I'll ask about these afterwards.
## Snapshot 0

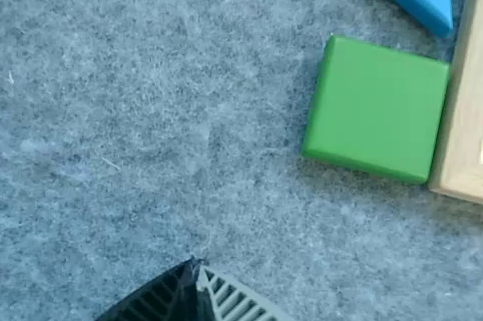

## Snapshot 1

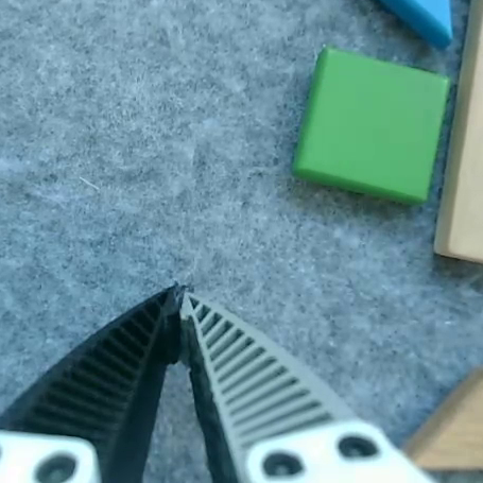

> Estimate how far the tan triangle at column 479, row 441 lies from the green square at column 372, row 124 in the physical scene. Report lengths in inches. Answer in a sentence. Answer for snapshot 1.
distance from the green square at column 372, row 124 to the tan triangle at column 479, row 441 is roughly 3.3 inches
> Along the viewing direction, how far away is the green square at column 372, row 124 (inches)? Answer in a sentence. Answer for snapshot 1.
The camera's distance to the green square at column 372, row 124 comes out to 4.9 inches.
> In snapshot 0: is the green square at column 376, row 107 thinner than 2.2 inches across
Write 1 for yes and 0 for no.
1
